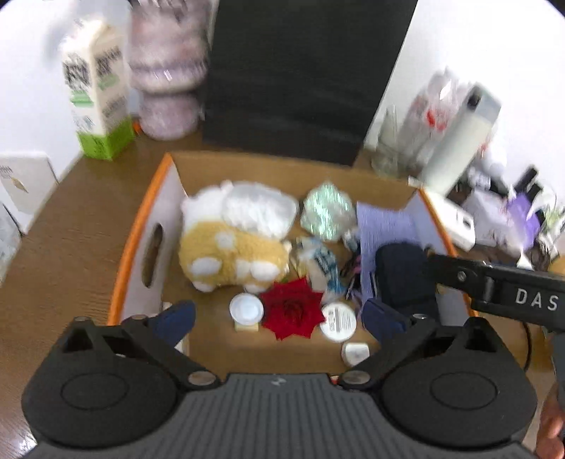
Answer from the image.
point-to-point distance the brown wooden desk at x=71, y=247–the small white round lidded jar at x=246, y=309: 234 mm.
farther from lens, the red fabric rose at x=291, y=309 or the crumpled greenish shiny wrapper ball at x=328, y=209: The crumpled greenish shiny wrapper ball.
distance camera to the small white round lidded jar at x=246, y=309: 228 mm.
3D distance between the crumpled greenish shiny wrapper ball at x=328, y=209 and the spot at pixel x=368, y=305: 174 mm.
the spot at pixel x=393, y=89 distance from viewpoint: 411 mm.
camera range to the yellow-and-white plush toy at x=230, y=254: 229 mm.
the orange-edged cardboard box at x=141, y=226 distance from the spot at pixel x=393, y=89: 476 mm.
